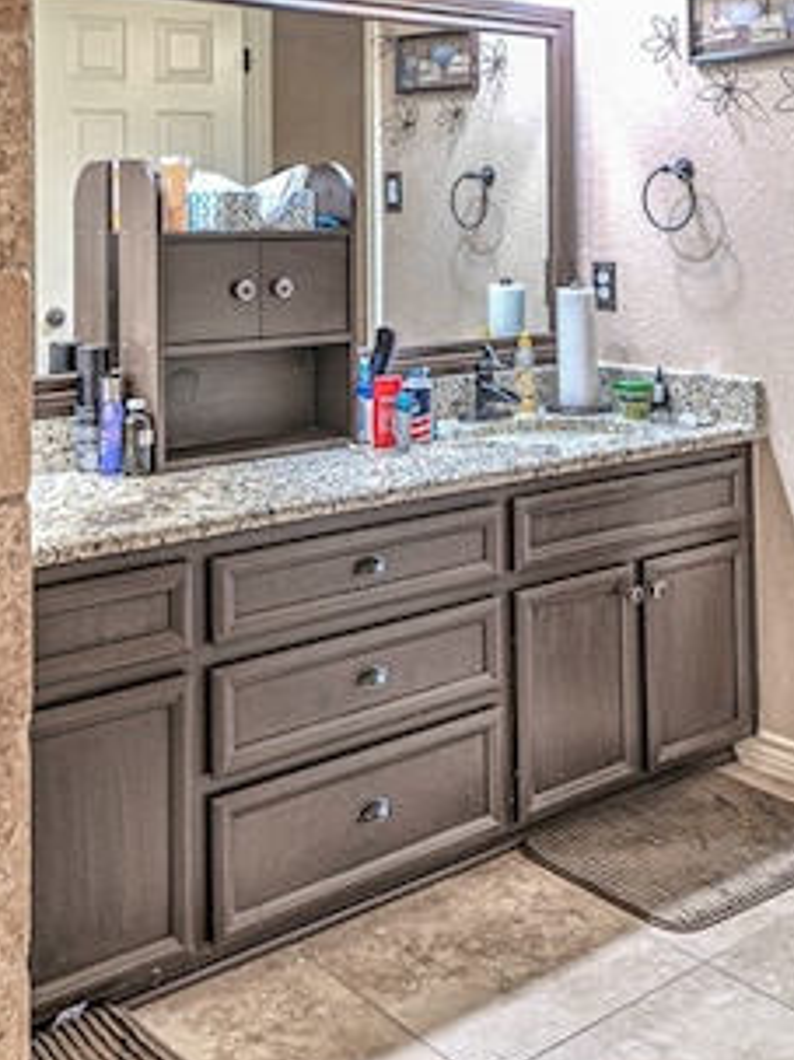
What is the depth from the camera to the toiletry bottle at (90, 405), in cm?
261.5
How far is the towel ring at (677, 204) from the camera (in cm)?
327.8
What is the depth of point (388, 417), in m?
2.807
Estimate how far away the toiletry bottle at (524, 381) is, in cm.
329.7
